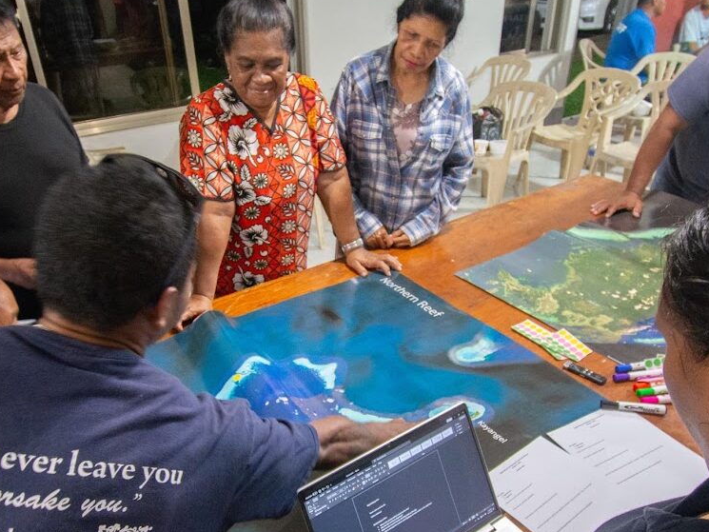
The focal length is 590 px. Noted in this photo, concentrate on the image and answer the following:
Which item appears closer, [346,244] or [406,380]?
[406,380]

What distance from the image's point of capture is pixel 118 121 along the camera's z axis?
148 inches

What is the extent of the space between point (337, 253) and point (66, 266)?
1.30 meters

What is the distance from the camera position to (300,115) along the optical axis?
174 centimetres

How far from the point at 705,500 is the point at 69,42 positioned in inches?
159

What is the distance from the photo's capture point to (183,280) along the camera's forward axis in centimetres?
86

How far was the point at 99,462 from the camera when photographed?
27.4 inches

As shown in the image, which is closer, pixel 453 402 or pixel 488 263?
pixel 453 402

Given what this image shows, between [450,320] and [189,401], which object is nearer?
[189,401]

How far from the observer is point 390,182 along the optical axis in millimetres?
1978

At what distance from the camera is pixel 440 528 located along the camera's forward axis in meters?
0.94

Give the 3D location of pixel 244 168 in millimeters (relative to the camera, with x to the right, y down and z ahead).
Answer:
(-311, -270, 1651)

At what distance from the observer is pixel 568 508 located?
1.02 meters

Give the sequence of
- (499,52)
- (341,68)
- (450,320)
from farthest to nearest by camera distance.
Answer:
(499,52) > (341,68) > (450,320)

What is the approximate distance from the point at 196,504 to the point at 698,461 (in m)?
0.92

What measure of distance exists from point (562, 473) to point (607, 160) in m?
3.67

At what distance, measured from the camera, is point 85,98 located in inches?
151

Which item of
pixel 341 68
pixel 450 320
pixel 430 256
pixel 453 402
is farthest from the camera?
pixel 341 68

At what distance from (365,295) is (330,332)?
0.21 meters

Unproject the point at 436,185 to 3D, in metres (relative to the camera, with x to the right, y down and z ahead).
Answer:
(0.27, -0.27, 2.00)

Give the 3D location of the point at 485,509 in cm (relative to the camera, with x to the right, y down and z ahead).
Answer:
(22, 41, 99)

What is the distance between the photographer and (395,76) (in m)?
1.92

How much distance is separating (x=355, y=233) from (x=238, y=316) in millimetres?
498
